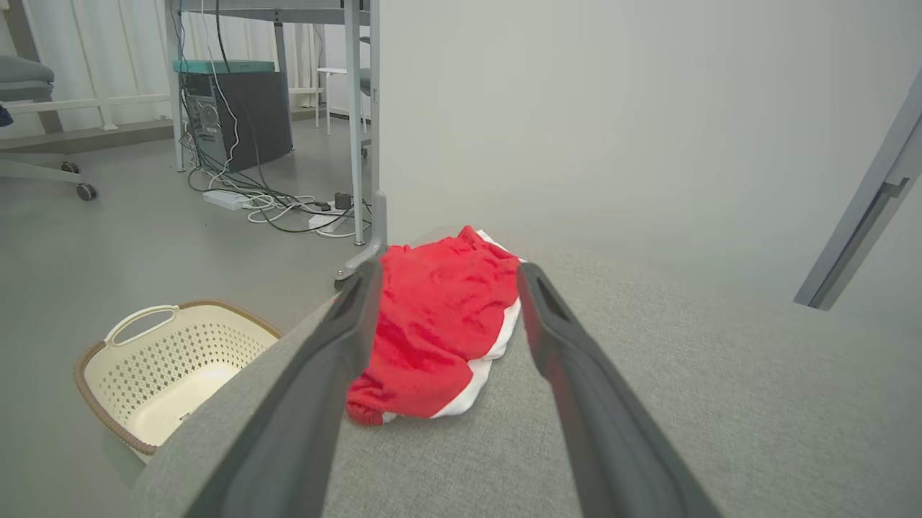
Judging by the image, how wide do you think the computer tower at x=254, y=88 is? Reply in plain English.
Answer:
I'd say 46.7 centimetres.
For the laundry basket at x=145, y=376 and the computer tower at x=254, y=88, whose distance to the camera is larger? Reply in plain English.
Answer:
That would be the computer tower.
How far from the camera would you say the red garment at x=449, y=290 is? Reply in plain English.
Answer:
Looks like 31.6 centimetres.
